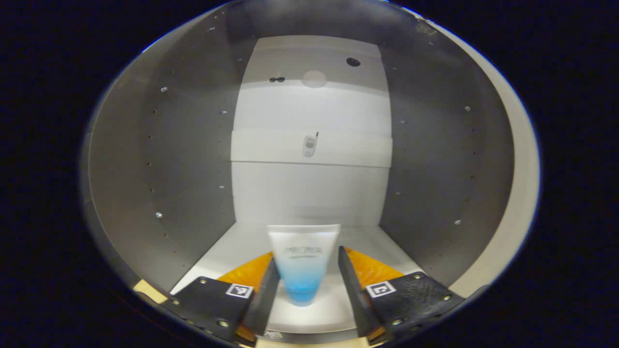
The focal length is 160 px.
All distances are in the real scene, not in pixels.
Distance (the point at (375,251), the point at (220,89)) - 0.478 meters
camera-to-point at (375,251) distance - 0.253 meters
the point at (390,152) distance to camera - 0.328 meters
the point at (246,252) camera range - 0.239 meters
